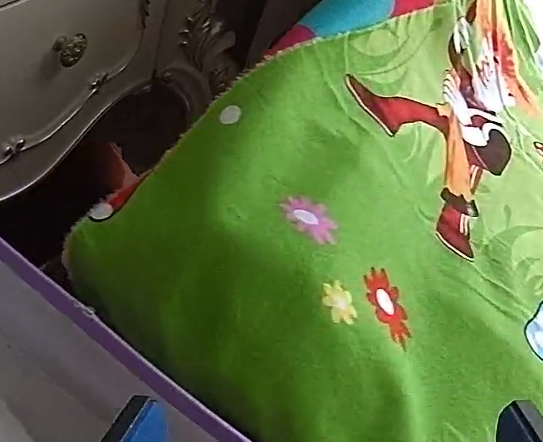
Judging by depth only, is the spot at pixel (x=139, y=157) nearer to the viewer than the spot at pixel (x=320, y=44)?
no
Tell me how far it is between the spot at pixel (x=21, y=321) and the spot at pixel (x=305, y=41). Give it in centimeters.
18.9
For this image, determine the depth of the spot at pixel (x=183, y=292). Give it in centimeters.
19.1
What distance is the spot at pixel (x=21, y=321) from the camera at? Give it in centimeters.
22.3
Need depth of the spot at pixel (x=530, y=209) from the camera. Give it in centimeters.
31.1
